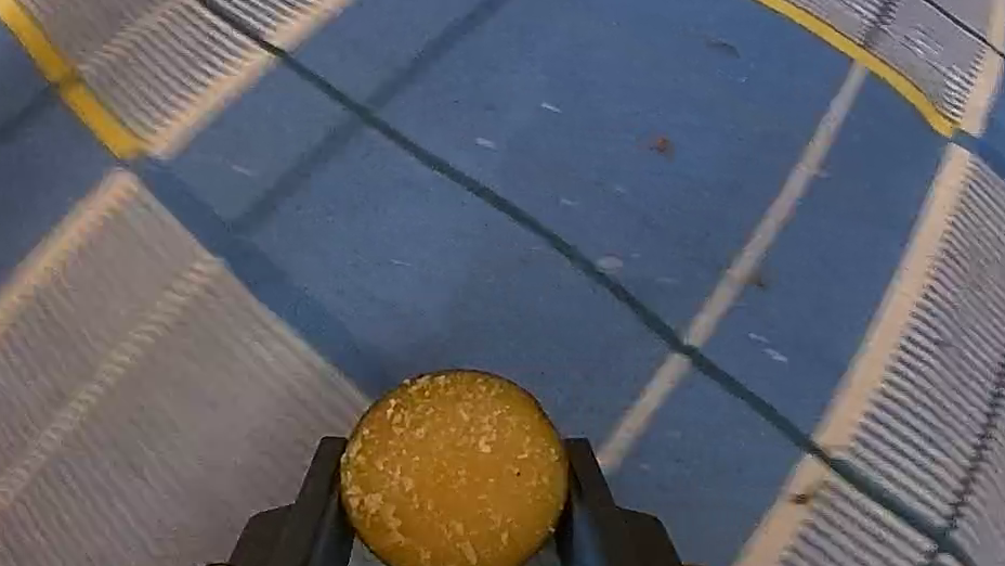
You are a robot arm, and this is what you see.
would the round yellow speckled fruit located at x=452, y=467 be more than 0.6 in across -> yes
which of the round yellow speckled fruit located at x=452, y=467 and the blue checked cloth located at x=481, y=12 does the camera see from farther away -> blue checked cloth
